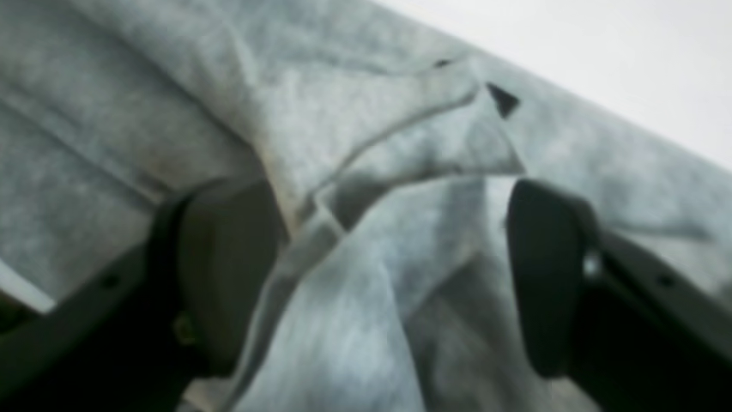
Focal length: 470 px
For this photo, is the spot at pixel x=185, y=273 or the spot at pixel x=118, y=137 closer to the camera? Use a full sentence.
Between the spot at pixel x=185, y=273 and the spot at pixel x=118, y=137, the one closer to the camera is the spot at pixel x=185, y=273.
Kindly provide the distance between the spot at pixel x=185, y=273 and the spot at pixel x=118, y=137. Report lengths in centimeters. Reply in plain English.
Straight-line distance, the spot at pixel x=185, y=273 to the spot at pixel x=118, y=137: 8.7 centimetres.
depth from camera for the spot at pixel x=505, y=58
Report lengths in centimeters. Use a full sentence.
The depth of the spot at pixel x=505, y=58 is 18.0 centimetres.
Find the distance between the spot at pixel x=520, y=42 and the camera. Report lengths in centimeters. Use a full sentence.
The camera sees the spot at pixel x=520, y=42 at a depth of 18.6 centimetres.
Tell me how much more distant the spot at pixel x=509, y=37 is than the spot at pixel x=661, y=241. Report lengths in centimeters. Use a full sentence.
Subtracting the depth of the spot at pixel x=661, y=241 from that of the spot at pixel x=509, y=37 gives 4.2 centimetres.
From this vantage point, how far off is the spot at pixel x=702, y=59? Report lengths in centimeters. Use a full sentence.
From the lens, the spot at pixel x=702, y=59 is about 17.6 centimetres away.
